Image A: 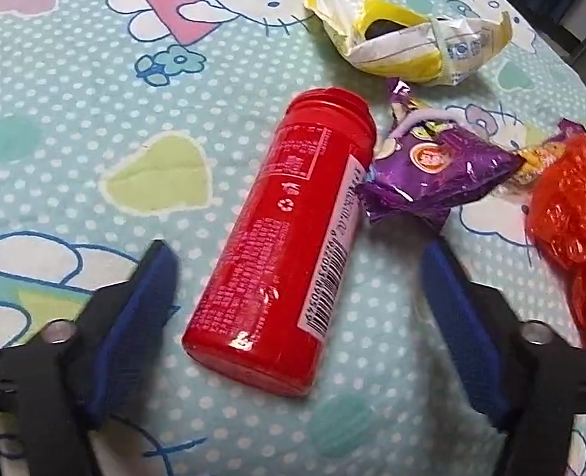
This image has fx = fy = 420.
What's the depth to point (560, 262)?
16.3 centimetres
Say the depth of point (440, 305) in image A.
10.9 centimetres
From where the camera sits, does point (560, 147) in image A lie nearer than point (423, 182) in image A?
No
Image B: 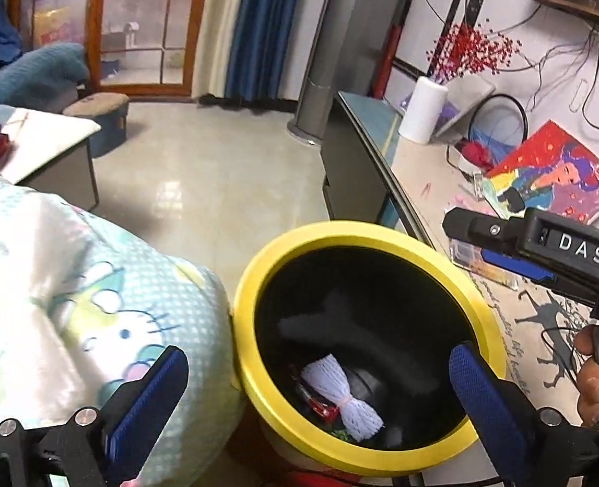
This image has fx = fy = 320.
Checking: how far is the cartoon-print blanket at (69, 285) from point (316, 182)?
133.1 centimetres
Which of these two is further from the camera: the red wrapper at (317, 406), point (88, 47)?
Point (88, 47)
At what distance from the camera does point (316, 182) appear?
144.8 centimetres
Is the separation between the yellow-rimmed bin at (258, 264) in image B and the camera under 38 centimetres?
Yes
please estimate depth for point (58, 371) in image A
6.7 centimetres
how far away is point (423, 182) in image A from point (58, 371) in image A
10.4 centimetres
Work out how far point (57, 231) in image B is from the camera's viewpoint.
16.8 centimetres
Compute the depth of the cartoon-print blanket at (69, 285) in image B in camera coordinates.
17.3 centimetres
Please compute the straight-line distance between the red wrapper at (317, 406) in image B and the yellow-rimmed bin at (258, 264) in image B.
25.6 centimetres
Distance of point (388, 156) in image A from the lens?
12.7 centimetres
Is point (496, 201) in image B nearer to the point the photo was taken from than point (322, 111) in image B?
Yes
